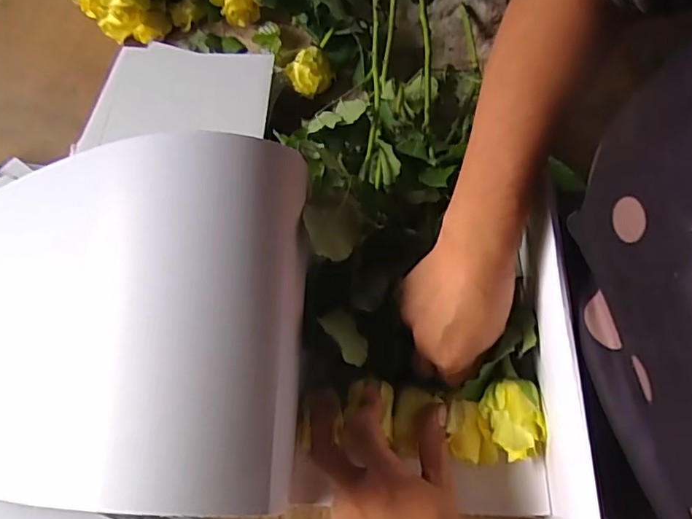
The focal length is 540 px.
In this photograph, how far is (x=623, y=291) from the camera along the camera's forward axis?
0.24 meters

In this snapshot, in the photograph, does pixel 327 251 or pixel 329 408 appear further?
pixel 329 408

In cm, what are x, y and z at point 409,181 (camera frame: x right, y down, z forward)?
(5.1, -6.4, 43.1)

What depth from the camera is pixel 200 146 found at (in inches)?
13.09

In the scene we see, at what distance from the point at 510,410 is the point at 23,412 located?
28.8 centimetres

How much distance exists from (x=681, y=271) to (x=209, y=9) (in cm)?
58.1

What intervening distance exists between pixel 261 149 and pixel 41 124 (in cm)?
40.1

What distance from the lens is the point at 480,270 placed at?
0.33 metres

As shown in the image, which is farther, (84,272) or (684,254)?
(84,272)

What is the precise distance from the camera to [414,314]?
13.95 inches

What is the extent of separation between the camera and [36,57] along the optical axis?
0.64m

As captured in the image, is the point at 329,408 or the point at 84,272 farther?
the point at 329,408

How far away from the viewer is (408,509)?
0.32 meters

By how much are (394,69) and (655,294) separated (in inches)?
18.14

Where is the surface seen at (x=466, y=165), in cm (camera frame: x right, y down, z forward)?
(7.4, -5.9, 32.9)

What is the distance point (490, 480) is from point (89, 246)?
0.30 m

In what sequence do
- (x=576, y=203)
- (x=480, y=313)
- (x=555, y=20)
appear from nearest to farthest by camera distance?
(x=555, y=20)
(x=480, y=313)
(x=576, y=203)

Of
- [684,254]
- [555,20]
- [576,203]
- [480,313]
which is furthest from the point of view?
[576,203]

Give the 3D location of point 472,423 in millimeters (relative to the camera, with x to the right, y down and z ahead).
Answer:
(82, 105, 363)

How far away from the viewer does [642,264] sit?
0.717 ft

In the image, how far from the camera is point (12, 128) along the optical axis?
60.3 centimetres

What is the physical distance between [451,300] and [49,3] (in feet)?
2.17

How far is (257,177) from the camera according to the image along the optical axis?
339mm
